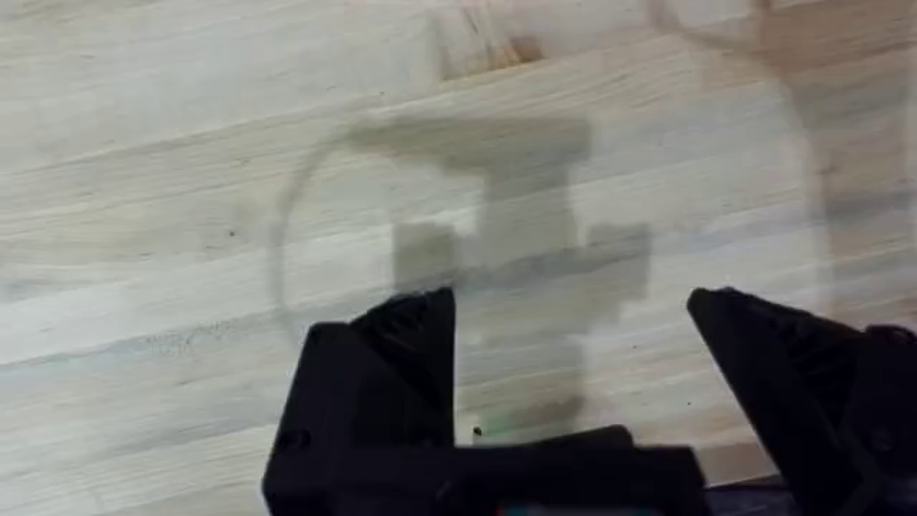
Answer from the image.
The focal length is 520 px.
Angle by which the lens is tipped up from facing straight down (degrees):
9
